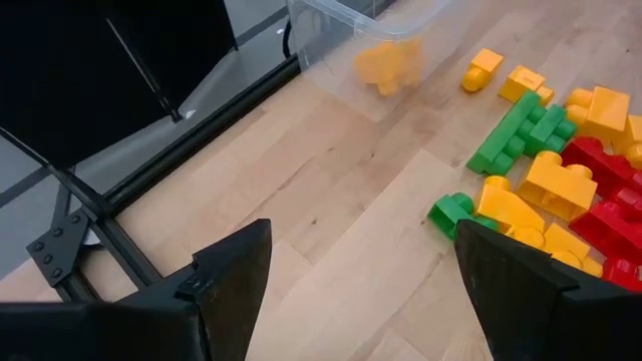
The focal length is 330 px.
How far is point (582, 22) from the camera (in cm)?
50.6
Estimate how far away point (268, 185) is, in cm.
38.5
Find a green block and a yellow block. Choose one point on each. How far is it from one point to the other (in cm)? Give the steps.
Green block: at (503, 146), depth ≈ 35.9 cm
Yellow block: at (487, 60), depth ≈ 42.6 cm
Difference in the image plane ≈ 12.3 cm
Depth difference = 42.6 − 35.9 = 6.7 cm
Distance = √(difference in the image plane² + depth difference²) = √(12.3² + 6.7²) = 14.0 cm
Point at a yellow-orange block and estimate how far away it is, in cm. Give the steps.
Location: (558, 187)
Edges: (547, 210), (571, 164)
Apparent span = √((571 − 547)² + (210 − 164)²) = 52 px
Real span ≈ 5.7 cm
Distance from the camera = focal length × real span / apparent span = 330 × 5.7 / 52 = 36.2 cm
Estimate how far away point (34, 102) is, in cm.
118.2
